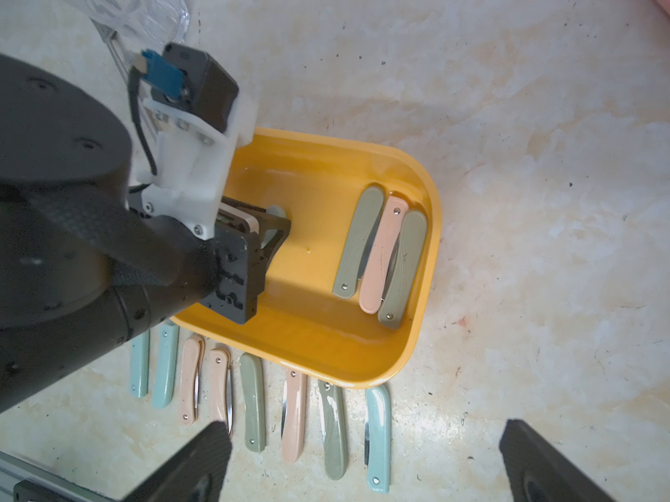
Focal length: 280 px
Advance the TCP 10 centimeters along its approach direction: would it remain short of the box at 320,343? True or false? true
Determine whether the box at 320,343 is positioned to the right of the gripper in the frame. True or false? false
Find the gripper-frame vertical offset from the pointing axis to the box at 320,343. down by 8.2 centimeters
